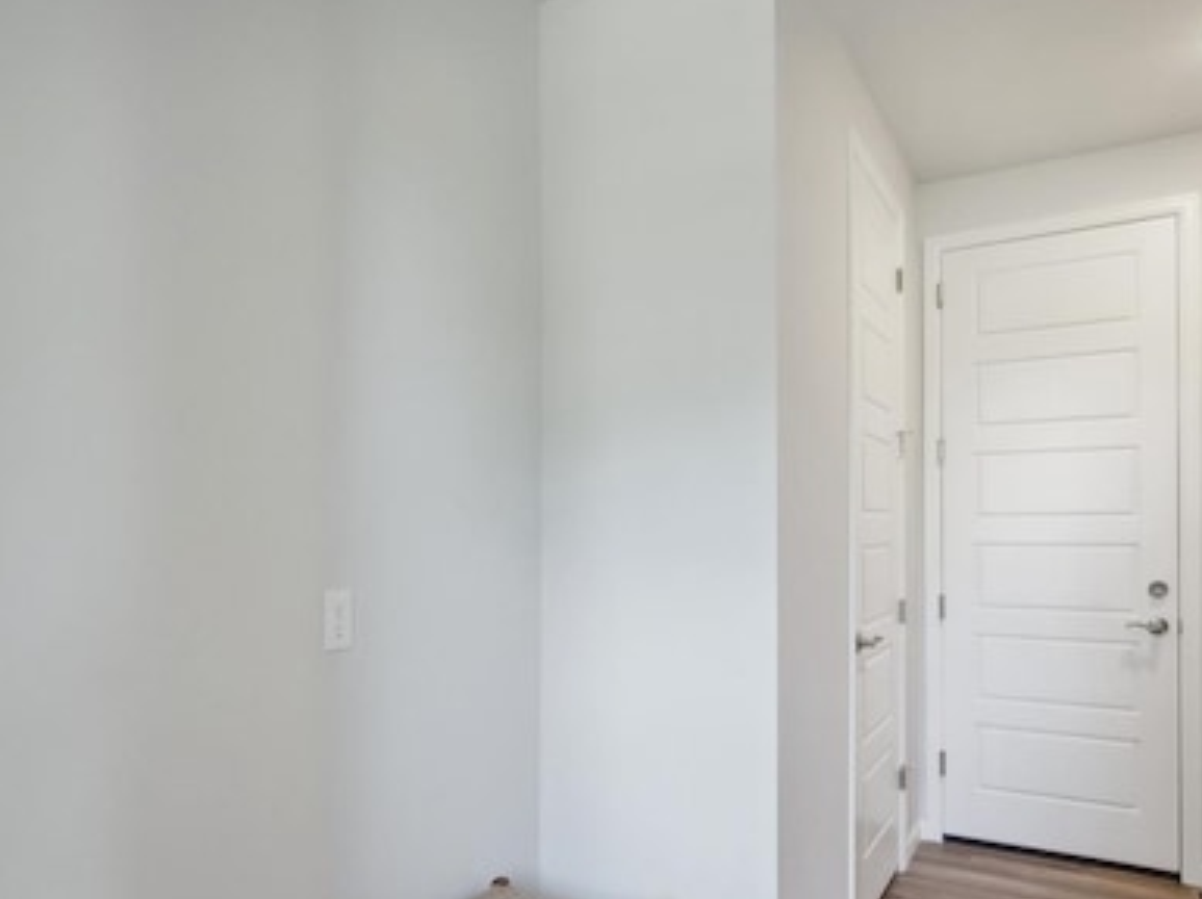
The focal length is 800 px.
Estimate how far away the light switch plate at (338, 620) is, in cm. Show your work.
Opposite edges: (338, 588), (338, 651)
Actual size: about 12.9 cm
Size in the image = 651 - 588 = 63 px
Depth = focal length * actual size / size in the image = 800 * 12.9 / 63 = 163.8 cm
